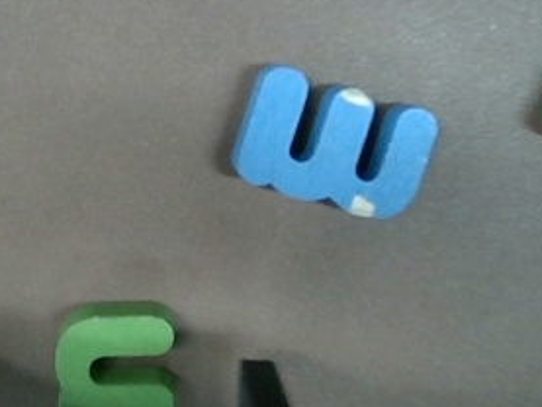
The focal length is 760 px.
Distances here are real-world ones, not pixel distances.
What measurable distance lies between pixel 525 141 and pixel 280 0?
5.9 cm

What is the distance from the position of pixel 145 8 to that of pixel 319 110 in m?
0.040

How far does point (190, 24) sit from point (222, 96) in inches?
0.62

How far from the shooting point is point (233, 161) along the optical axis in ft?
0.494

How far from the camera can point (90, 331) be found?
15.1 centimetres

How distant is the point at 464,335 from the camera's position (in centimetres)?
17.4

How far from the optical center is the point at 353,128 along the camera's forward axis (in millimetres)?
151

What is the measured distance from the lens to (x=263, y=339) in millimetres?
166

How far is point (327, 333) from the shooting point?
0.168m

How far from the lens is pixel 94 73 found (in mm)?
145

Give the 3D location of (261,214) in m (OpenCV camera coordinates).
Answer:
(-0.002, 0.002, 0.159)

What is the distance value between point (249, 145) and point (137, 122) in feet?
0.075

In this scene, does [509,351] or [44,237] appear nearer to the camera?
[44,237]

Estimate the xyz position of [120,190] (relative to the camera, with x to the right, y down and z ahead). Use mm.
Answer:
(-31, -3, 152)

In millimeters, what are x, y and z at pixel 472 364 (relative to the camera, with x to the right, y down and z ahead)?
(42, 34, 176)

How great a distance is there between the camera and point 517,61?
163mm

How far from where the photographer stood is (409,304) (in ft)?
0.559

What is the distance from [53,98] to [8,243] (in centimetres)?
3.1

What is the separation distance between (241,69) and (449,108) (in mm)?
44
